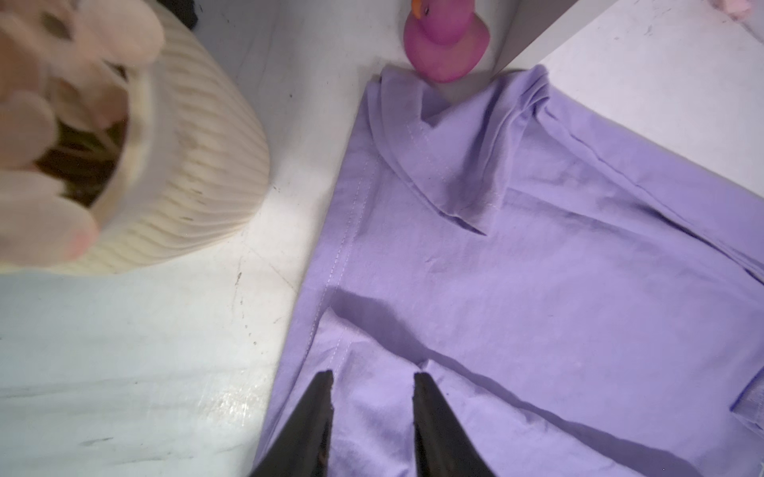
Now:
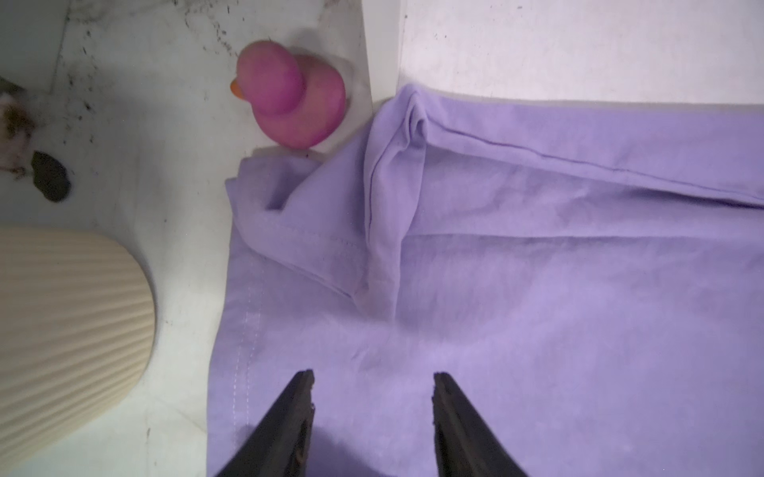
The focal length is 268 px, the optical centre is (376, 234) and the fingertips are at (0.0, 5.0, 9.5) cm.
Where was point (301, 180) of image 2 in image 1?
[444, 108]
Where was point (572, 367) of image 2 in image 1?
[565, 306]
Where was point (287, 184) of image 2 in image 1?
[428, 106]
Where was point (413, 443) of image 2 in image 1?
[452, 332]
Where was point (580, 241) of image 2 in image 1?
[599, 226]
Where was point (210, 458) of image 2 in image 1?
[298, 308]
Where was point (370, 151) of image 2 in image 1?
[500, 107]
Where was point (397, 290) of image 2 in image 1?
[494, 219]
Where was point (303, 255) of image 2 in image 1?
[422, 170]
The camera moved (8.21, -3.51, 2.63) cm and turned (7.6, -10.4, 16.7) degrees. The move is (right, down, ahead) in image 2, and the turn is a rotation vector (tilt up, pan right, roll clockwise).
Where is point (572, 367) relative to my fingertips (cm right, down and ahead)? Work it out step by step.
In image 1: (565, 306)
Lens distortion: small
Without the rotation = (565, 306) rotated by (-7.6, 10.4, -16.7) degrees = (681, 283)
Shift in x = 681 - 572 = 109 px
Pixels from centre = 681 - 376 = 305 px
Depth = (focal length * move right - pixels from centre * move ahead) / shift = (268 * 8.21 - 305 * 2.63) / 109 = (2200.28 - 802.15) / 109 = 1398.13 / 109 = 12.8 cm
Right of the camera ~ 9.4 cm
Down from the camera ~ 5.9 cm
From the fingertips = (right, down, depth) - fingertips = (9.4, 5.9, 12.8) - (0.0, 5.0, 9.5) = (9.4, 0.9, 3.3) cm
Between the fingers? no
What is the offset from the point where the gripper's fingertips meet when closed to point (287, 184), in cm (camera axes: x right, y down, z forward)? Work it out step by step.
In image 1: (428, 106)
Lens distortion: small
Without the rotation = (428, 106) rotated by (-7.6, 10.4, -16.7) degrees = (441, 127)
Shift in x = 441 - 287 = 154 px
Pixels from centre = 441 - 376 = 65 px
Depth = (focal length * move right - pixels from centre * move ahead) / shift = (268 * 8.21 - 65 * 2.63) / 154 = (2200.28 - 170.95) / 154 = 2029.33 / 154 = 13.2 cm
Right of the camera ~ -4.4 cm
Down from the camera ~ -2.3 cm
From the fingertips = (right, down, depth) - fingertips = (-4.4, -2.3, 13.2) - (0.0, 5.0, 9.5) = (-4.4, -7.3, 3.7) cm
Between the fingers? no
